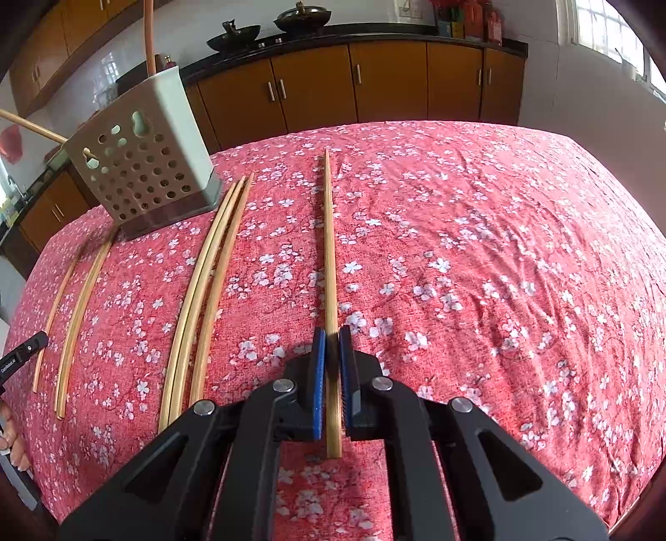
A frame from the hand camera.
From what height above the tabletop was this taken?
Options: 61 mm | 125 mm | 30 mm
125 mm
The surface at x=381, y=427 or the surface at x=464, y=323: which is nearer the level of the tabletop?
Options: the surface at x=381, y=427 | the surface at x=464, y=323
the surface at x=464, y=323
